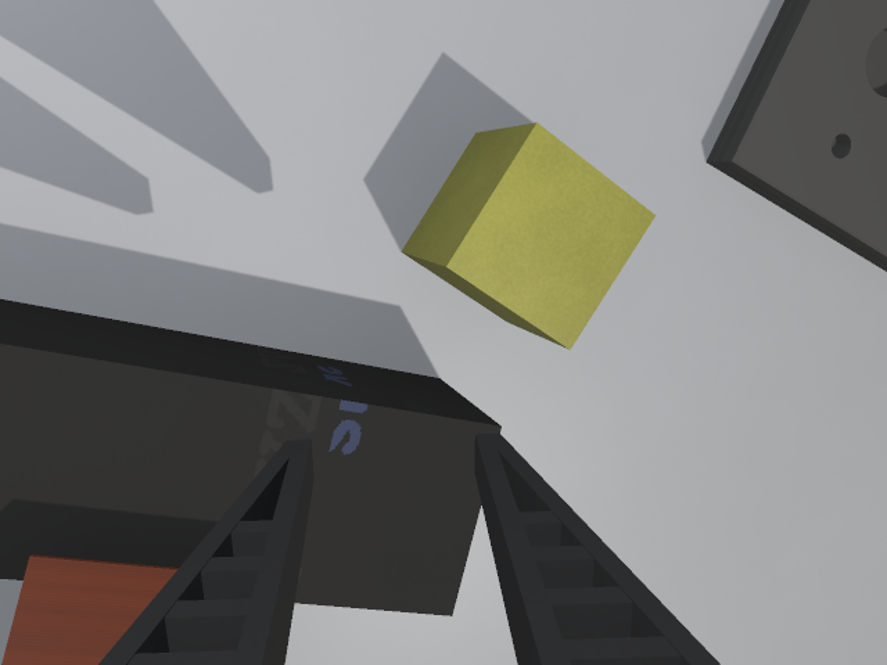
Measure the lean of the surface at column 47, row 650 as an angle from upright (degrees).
46°
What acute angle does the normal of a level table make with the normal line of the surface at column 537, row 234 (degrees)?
0°
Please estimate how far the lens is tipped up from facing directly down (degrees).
22°
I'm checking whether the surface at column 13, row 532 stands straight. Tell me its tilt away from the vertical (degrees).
90°
